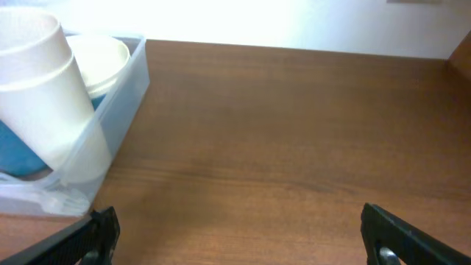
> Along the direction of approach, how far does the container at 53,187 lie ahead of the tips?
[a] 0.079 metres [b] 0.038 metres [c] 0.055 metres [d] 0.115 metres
[d]
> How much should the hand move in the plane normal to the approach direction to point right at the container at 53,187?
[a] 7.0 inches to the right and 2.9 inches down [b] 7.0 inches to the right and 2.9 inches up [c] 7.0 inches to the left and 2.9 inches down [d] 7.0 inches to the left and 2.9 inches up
[c]
